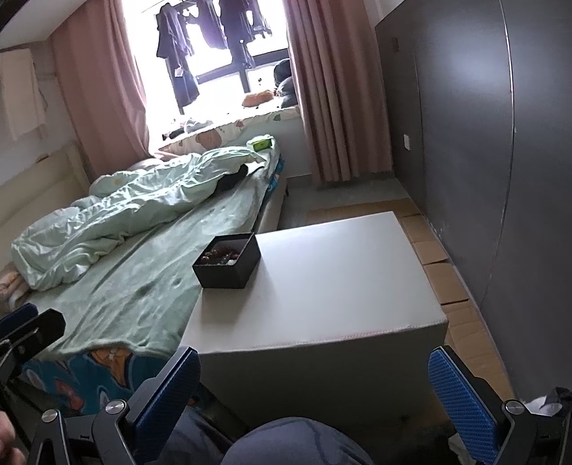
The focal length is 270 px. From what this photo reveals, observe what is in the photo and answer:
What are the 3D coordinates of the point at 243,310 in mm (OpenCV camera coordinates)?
(-76, 136, 464)

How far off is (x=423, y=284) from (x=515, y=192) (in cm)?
43.0

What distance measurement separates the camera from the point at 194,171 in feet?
4.008

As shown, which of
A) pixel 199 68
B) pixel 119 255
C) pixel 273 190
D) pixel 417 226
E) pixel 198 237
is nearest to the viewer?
pixel 198 237

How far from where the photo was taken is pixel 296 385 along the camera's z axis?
1.373 ft

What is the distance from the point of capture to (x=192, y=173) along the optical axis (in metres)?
1.216

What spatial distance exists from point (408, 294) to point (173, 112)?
10.189 ft

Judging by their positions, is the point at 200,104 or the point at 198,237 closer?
the point at 198,237

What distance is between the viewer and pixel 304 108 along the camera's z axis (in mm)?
1726

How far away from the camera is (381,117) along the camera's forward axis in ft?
5.633

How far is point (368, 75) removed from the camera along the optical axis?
5.199 feet

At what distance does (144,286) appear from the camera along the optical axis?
61.8 cm

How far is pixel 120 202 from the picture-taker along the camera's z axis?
1234 millimetres

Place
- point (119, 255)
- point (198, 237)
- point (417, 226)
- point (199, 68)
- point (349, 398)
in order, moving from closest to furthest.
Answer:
1. point (349, 398)
2. point (198, 237)
3. point (119, 255)
4. point (417, 226)
5. point (199, 68)

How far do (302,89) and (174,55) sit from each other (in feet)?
4.223

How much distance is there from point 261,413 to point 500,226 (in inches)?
31.99

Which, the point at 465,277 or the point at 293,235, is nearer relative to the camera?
the point at 293,235

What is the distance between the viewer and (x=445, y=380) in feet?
0.262

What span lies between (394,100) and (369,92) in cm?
19.6

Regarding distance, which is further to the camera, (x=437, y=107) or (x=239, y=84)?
(x=239, y=84)

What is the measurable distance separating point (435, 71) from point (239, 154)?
0.891 m

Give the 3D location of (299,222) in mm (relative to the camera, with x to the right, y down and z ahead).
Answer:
(80, -60, 1653)

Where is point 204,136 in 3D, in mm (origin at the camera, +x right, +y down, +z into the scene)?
(-644, -763, 2006)
